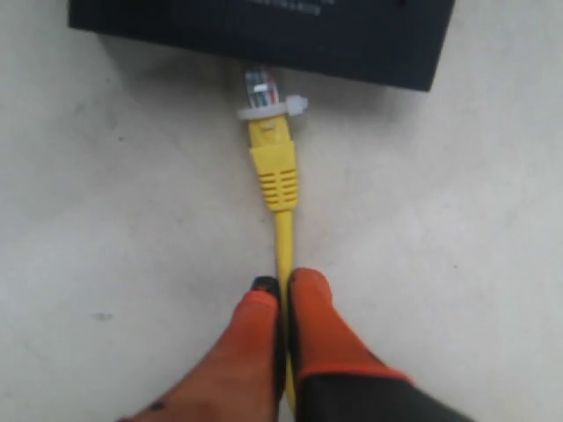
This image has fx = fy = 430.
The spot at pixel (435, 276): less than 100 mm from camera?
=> No
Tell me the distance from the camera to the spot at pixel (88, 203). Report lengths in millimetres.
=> 123
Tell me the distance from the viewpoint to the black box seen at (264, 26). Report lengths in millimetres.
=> 96
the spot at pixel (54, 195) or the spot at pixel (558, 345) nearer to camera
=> spot at pixel (54, 195)
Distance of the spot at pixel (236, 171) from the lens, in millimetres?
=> 128
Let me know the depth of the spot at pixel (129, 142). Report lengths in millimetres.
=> 120
